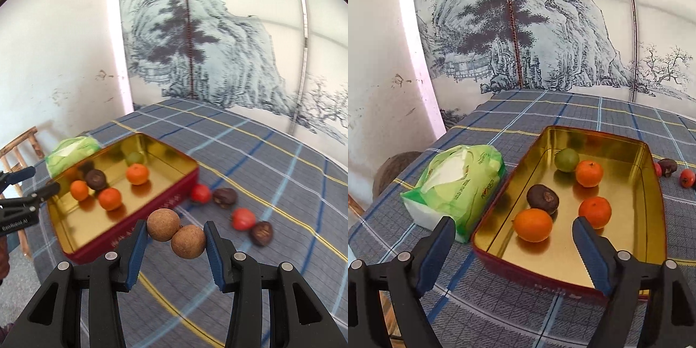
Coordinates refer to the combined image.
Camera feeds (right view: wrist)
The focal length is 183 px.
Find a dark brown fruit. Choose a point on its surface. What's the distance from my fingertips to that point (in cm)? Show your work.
Where the fingertips would meet: pixel (513, 218), depth ≈ 13.1 cm
Dark brown fruit: pixel (542, 199), depth ≈ 20.3 cm
Ahead = object depth - fingertip depth = 20.3 - 13.1 = 7.2 cm
Right of the fingertips ≈ 3.2 cm
Down from the fingertips ≈ -0.2 cm
Distance = √(ahead² + right² + down²) = √(7.2² + 3.2² + (-0.2)²) = 7.9 cm
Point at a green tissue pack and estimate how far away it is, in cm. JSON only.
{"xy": [456, 182], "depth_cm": 19.8}
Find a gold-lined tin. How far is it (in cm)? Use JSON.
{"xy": [656, 206], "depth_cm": 15.8}
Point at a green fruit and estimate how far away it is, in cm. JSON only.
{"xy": [566, 160], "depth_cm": 25.5}
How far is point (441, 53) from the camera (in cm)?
70.0
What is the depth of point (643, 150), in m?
0.237
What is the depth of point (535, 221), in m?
0.176
